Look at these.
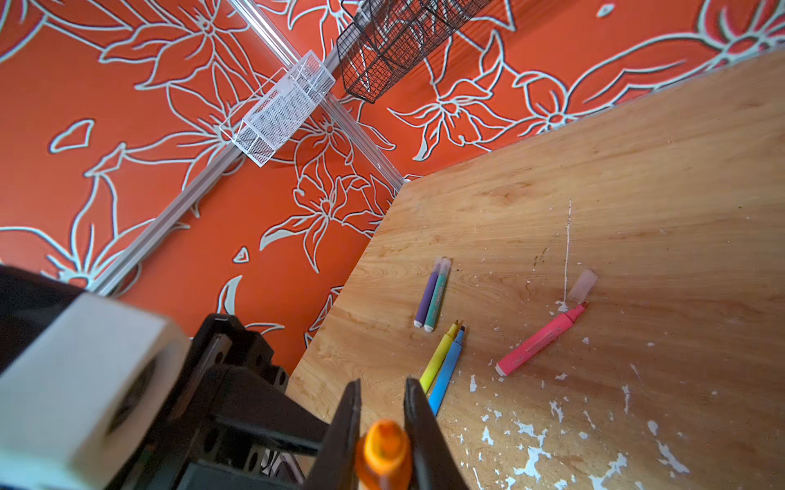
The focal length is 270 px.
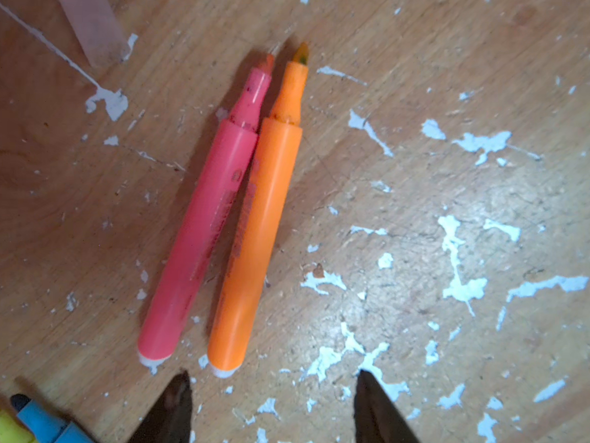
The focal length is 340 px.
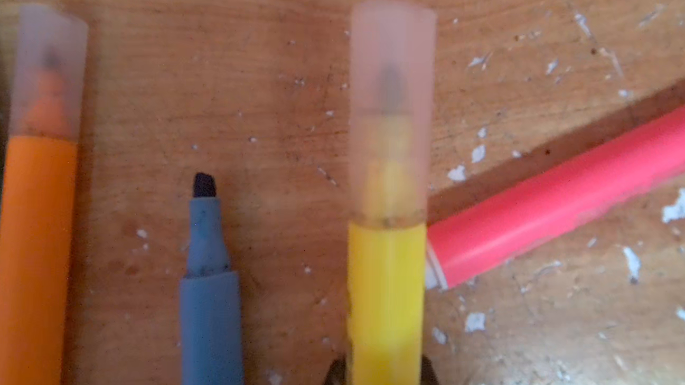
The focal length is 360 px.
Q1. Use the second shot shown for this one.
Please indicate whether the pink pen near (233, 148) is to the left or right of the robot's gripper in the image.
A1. Left

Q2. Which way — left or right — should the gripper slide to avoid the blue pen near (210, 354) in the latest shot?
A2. Right

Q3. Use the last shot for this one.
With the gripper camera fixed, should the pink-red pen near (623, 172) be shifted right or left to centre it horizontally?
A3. Left

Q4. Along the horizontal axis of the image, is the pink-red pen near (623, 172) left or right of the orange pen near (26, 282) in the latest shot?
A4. Right

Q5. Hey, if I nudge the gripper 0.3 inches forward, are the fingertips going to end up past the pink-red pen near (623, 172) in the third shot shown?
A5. Nope

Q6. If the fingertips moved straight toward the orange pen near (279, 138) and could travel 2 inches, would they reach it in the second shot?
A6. Nope

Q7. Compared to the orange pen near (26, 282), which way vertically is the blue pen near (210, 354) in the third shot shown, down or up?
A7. Down

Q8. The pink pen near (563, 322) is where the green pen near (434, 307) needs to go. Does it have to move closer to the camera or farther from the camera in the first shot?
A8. Closer

